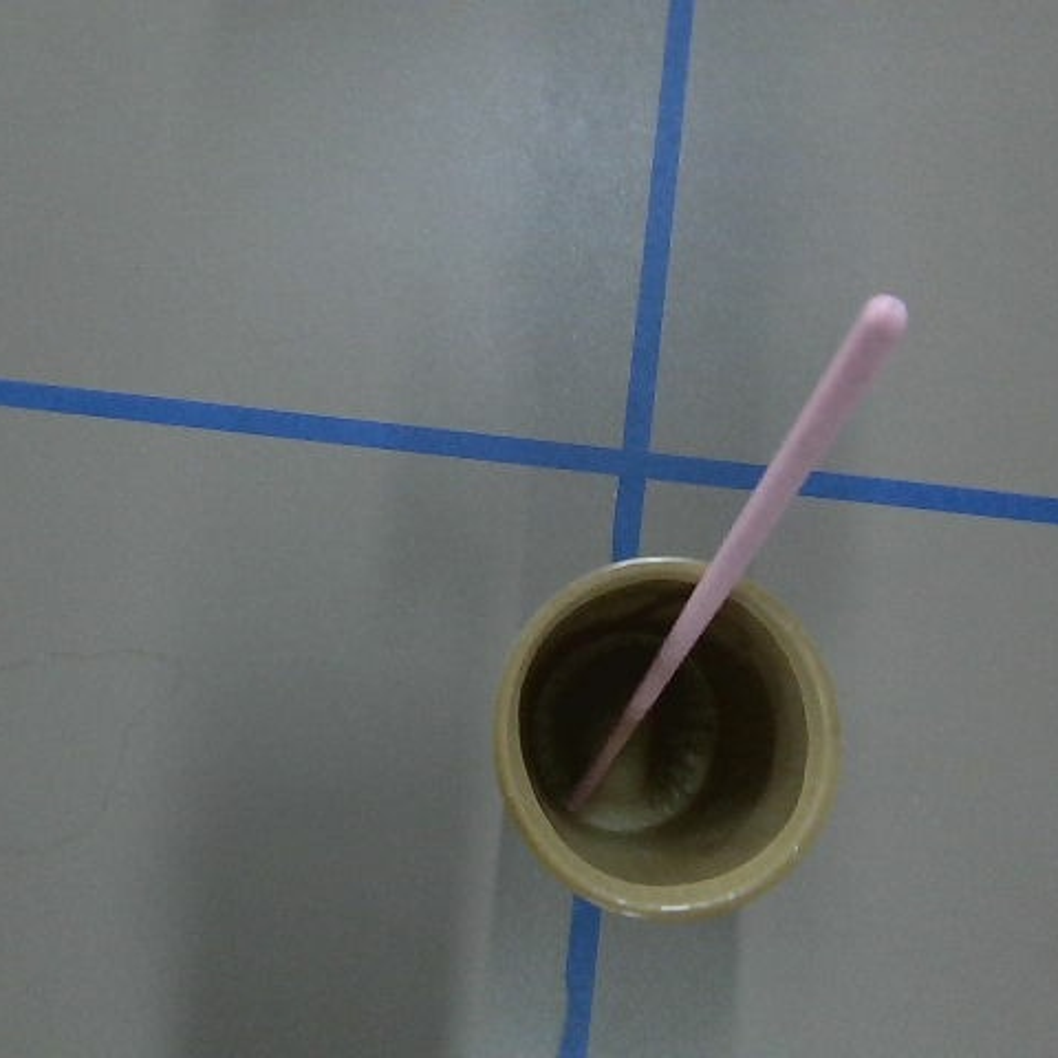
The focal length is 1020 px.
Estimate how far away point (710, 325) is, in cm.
38.7
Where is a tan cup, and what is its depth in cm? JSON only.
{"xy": [739, 699], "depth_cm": 31.9}
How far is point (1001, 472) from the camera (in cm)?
37.8
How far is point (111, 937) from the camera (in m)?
0.347
